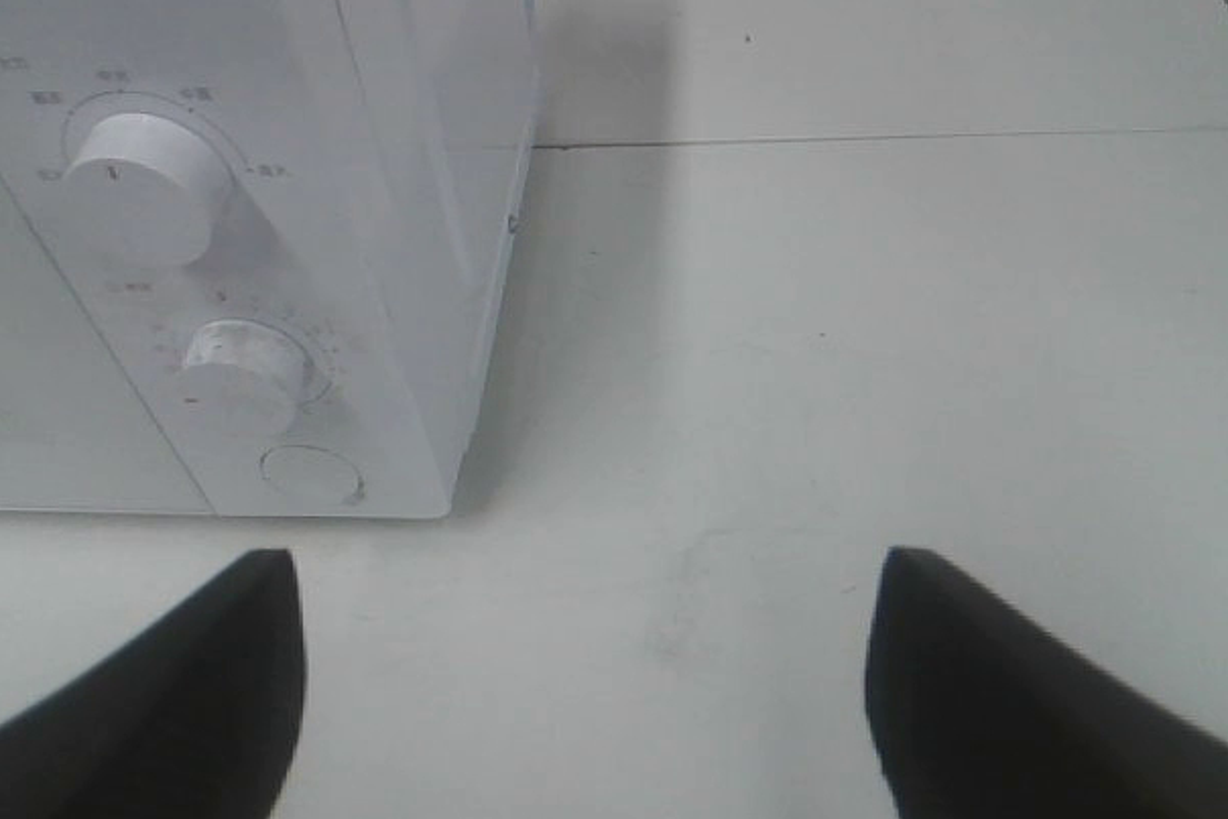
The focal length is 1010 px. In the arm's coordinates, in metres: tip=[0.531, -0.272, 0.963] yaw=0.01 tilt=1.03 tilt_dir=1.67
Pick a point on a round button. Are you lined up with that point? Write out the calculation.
Round button: at (147, 185)
Where the gripper would land if lowered vertically: below the picture
Error right in the picture ≈ -0.111 m
Error up in the picture ≈ 0.138 m
Picture right, in the arm's axes = (cos(yaw), sin(yaw)) = (cos(0.01), sin(0.01)) = (1.000, 0.010)
Picture up, in the arm's axes = (-sin(yaw), cos(yaw)) = (-0.010, 1.000)
Move = error right × picture right + error up × picture up = -0.111 × (1.000, 0.010) + 0.138 × (-0.010, 1.000) = (-0.112, 0.137) m
Target = tip + move = (0.531, -0.272) + (-0.112, 0.137) = (0.419, -0.135) m
Length of the move = √((-0.112)² + 0.137²) = 0.177 m
Lined up (within 0.02 m)? 0.177 ≥ 0.02, so no
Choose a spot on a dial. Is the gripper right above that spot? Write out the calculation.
Dial: at (247, 376)
Where the gripper would land if lowered vertically: below the picture
Error right in the picture ≈ -0.113 m
Error up in the picture ≈ 0.133 m
Picture right, in the arm's axes = (cos(yaw), sin(yaw)) = (cos(0.01), sin(0.01)) = (1.000, 0.010)
Picture up, in the arm's axes = (-sin(yaw), cos(yaw)) = (-0.010, 1.000)
Move = error right × picture right + error up × picture up = -0.113 × (1.000, 0.010) + 0.133 × (-0.010, 1.000) = (-0.114, 0.132) m
Target = tip + move = (0.531, -0.272) + (-0.114, 0.132) = (0.417, -0.140) m
Length of the move = √((-0.114)² + 0.132²) = 0.174 m
Lined up (within 0.02 m)? 0.174 ≥ 0.02, so no
